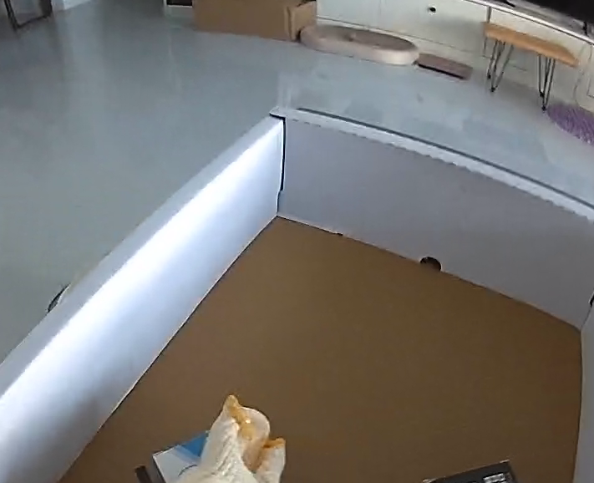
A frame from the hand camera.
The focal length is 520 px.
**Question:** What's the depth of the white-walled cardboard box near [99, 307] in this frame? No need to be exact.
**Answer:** ~30 cm.

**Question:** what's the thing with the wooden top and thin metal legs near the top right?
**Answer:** it looks like a small bench or stool with hairpin-style legs.

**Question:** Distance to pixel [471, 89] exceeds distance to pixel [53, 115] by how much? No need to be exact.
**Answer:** ~44 cm.

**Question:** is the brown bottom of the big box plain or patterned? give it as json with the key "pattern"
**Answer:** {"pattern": "plain"}

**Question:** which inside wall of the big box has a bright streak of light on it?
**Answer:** the left wall has a bright streak of light running along it.

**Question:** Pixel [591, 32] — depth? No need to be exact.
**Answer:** ~253 cm.

